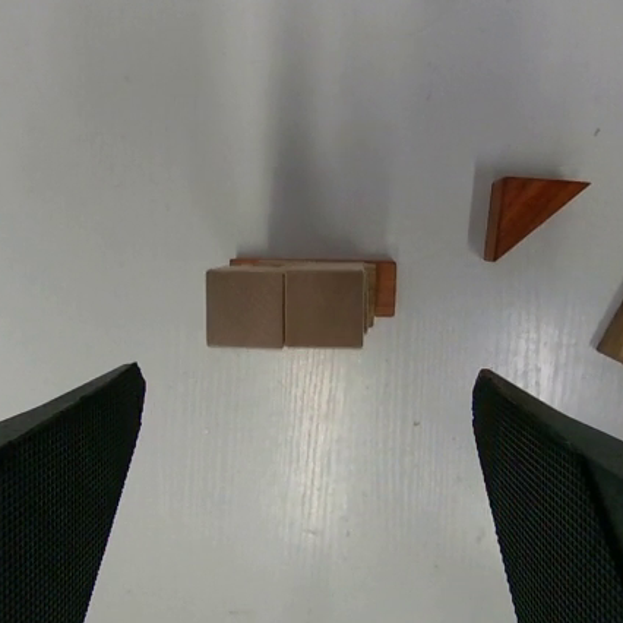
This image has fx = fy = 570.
Look at the reddish triangular wedge at (525, 204): is the tan block at (243, 296) to its left or its right in the photo?
(1) right (2) left
Answer: 2
Does a forward translation of 0.06 metres leave the gripper's fingertips short of the point level with the reddish triangular wedge at (525, 204)?
(1) No (2) Yes
Answer: 2
